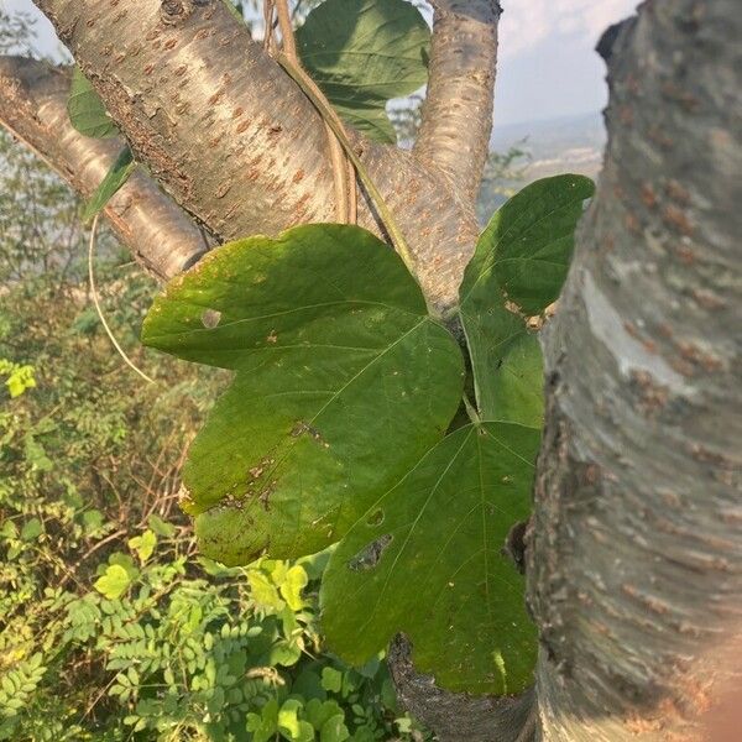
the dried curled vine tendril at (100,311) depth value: 537 millimeters.
